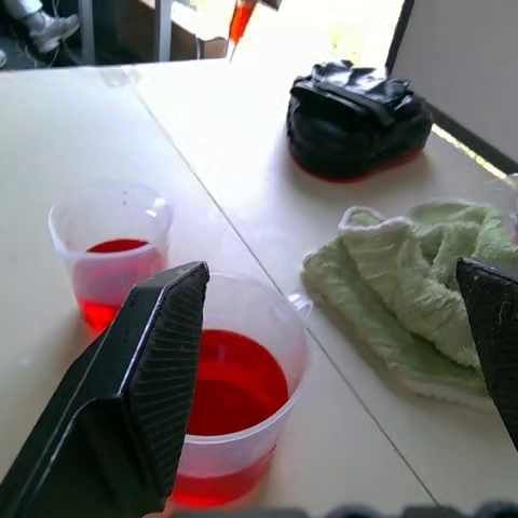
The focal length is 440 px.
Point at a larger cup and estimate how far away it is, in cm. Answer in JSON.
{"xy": [110, 229], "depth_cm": 31.4}
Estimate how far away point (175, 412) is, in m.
0.076
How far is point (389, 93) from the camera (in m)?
0.547
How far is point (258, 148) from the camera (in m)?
0.576
